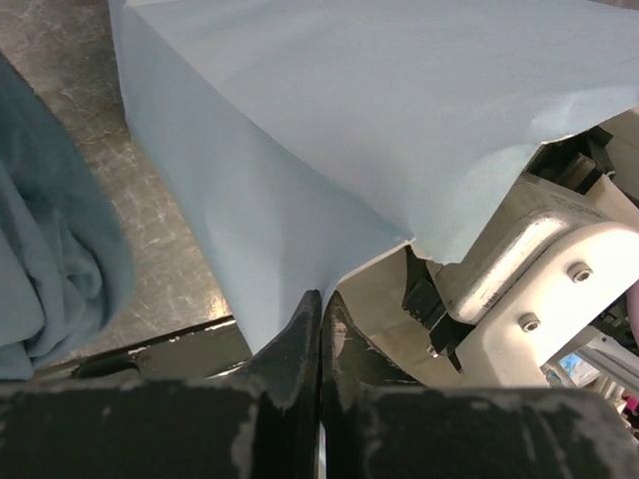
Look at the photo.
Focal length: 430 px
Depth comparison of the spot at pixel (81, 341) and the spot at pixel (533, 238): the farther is the spot at pixel (81, 341).
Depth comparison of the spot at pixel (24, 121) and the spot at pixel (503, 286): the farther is the spot at pixel (24, 121).
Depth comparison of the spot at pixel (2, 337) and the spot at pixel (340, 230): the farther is the spot at pixel (2, 337).
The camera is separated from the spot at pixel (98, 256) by 30 cm.
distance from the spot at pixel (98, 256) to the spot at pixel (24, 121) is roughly 10 cm
